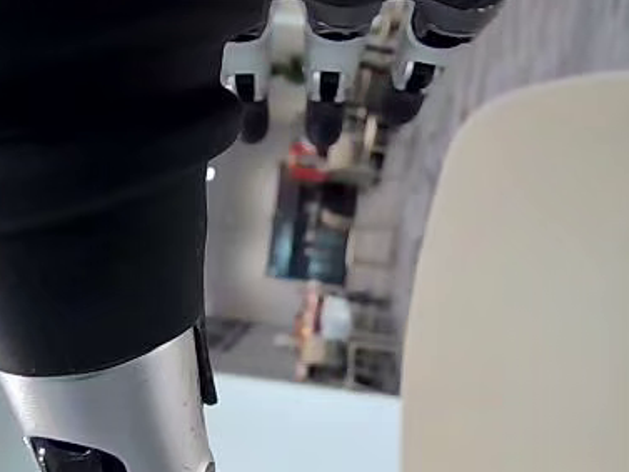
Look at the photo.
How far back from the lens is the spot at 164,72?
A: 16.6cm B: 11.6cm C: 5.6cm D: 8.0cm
C
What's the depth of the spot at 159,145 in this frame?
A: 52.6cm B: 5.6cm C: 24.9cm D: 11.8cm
B
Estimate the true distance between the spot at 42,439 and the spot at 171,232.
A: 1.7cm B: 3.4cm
B
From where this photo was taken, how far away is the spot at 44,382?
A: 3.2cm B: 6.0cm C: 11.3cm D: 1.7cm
B
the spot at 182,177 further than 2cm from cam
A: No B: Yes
B
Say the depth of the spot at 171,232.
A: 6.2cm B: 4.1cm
A
